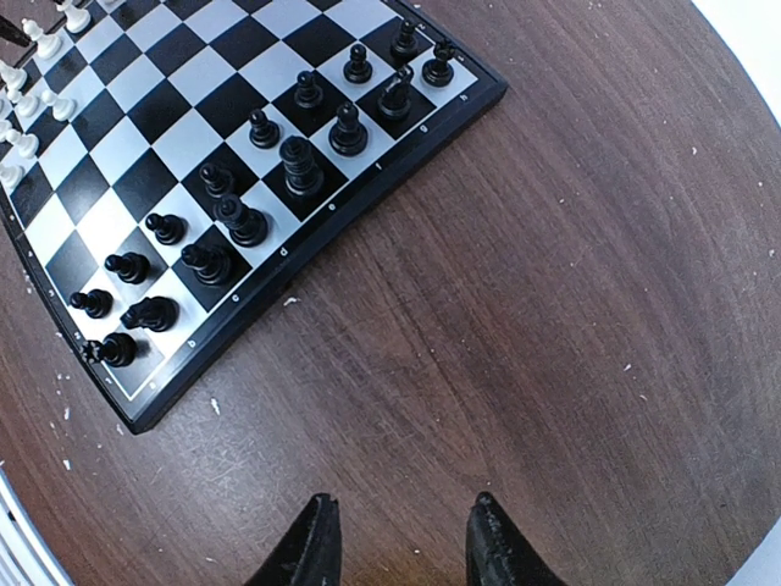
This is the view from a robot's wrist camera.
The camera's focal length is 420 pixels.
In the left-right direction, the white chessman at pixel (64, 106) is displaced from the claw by 21 cm left.
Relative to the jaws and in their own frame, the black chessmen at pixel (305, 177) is 4 cm left, 6 cm up and 12 cm forward.
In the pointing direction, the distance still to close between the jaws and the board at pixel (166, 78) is 16 cm.
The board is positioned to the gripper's left.
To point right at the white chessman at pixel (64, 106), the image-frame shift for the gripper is up.
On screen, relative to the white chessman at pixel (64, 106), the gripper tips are lower.
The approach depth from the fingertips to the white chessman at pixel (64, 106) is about 15 cm.
